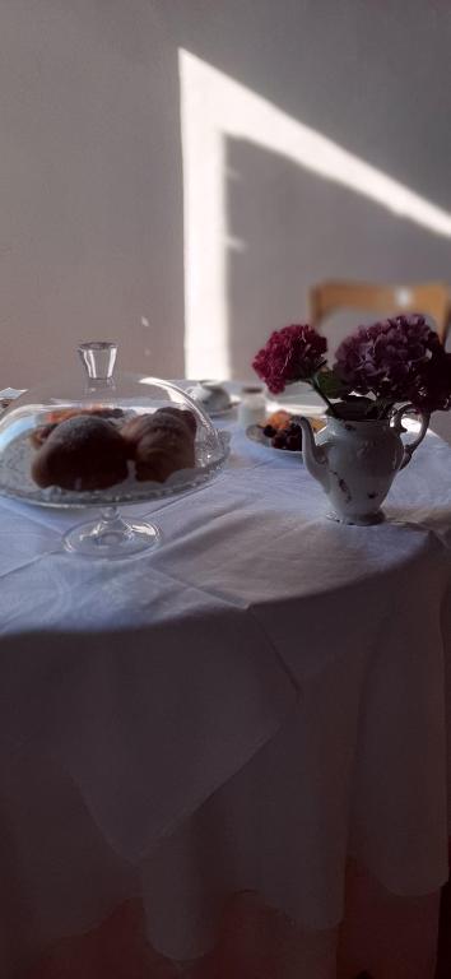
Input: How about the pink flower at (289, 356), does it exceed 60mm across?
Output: yes
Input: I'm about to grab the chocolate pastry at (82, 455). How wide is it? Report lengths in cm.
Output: about 12.3cm
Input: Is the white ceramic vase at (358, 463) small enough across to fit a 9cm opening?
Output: no
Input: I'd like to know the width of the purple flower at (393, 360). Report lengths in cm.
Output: about 14.8cm
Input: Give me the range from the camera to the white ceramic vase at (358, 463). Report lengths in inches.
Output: about 63.1in
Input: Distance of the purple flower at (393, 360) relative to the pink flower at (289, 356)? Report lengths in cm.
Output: about 14.6cm
